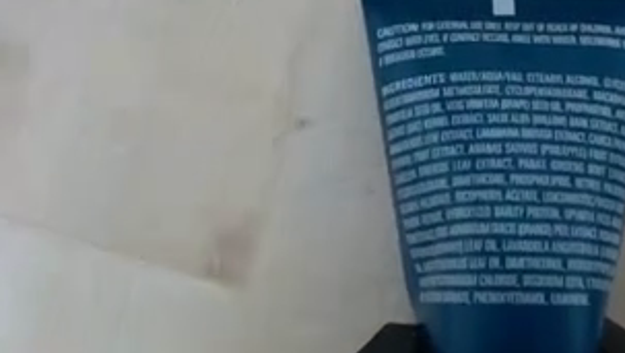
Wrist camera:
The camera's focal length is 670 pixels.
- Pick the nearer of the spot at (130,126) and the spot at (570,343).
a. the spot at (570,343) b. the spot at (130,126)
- a. the spot at (570,343)
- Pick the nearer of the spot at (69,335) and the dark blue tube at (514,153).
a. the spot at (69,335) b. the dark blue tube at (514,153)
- b. the dark blue tube at (514,153)
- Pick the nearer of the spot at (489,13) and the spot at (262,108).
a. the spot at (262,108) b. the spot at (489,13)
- b. the spot at (489,13)
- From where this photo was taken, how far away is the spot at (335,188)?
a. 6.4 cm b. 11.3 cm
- b. 11.3 cm
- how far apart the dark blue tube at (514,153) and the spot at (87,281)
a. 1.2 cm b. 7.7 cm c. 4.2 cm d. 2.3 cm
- b. 7.7 cm
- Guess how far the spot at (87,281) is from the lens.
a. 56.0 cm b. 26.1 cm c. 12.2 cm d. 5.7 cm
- c. 12.2 cm
